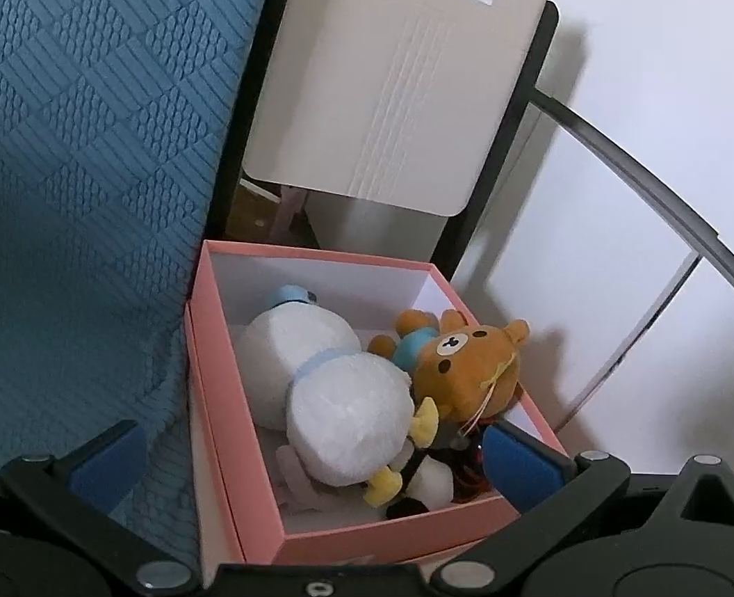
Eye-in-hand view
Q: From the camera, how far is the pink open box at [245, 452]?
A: 43.2 cm
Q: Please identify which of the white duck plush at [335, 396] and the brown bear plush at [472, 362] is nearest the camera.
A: The white duck plush
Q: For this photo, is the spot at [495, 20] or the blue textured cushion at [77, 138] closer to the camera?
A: The blue textured cushion at [77, 138]
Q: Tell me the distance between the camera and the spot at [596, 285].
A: 64.0 cm
